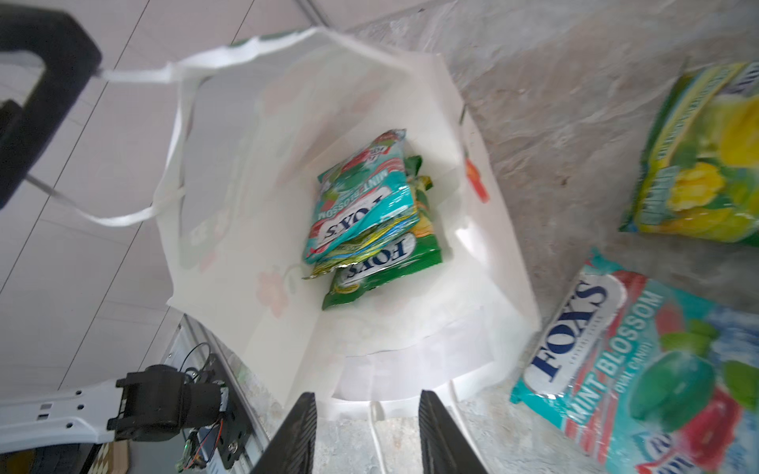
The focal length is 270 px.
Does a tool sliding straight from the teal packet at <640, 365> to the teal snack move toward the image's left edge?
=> yes
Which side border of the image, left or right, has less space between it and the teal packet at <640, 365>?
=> right
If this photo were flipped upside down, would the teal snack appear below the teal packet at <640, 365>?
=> yes
